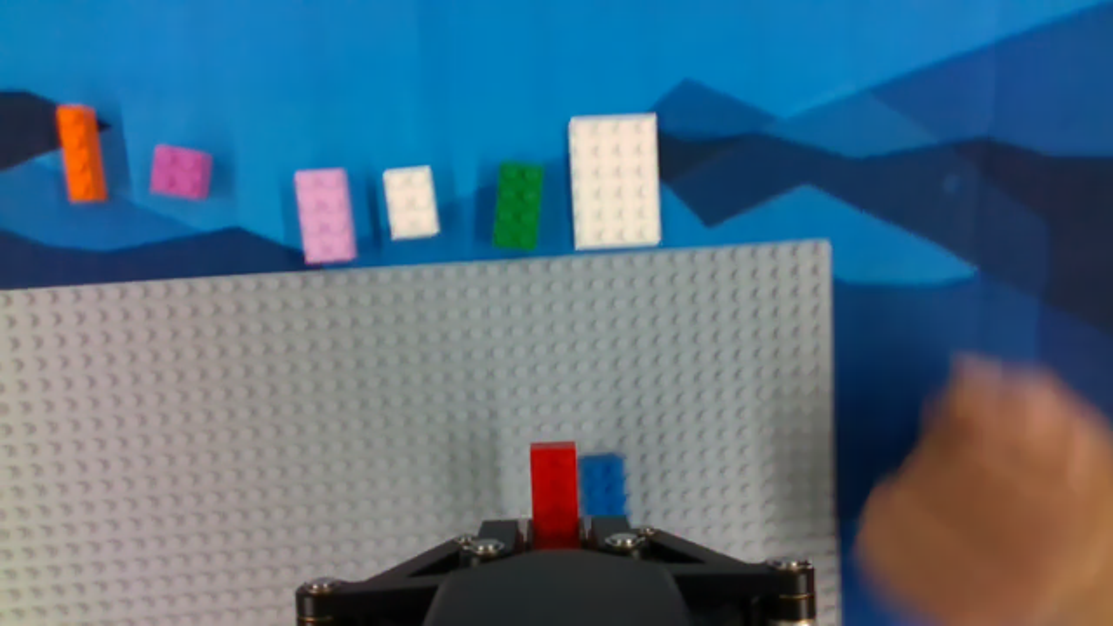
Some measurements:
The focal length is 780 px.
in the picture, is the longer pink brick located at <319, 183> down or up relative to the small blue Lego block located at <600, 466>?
up
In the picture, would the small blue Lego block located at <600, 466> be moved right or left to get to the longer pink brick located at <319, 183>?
left
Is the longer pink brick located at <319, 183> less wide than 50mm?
yes
